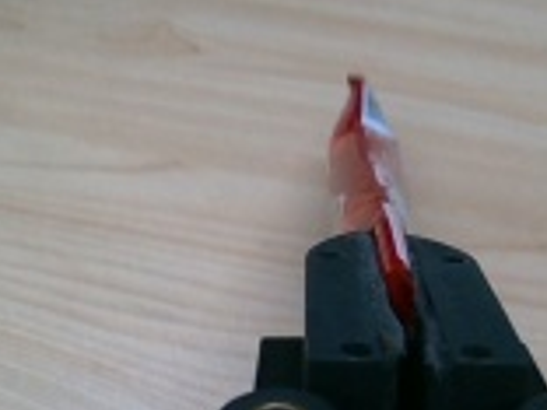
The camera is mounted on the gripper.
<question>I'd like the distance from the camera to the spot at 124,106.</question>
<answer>9.8 in.</answer>
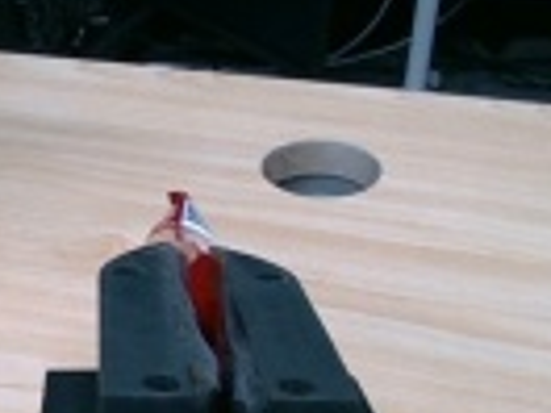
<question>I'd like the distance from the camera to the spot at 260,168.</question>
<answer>15.6 in.</answer>
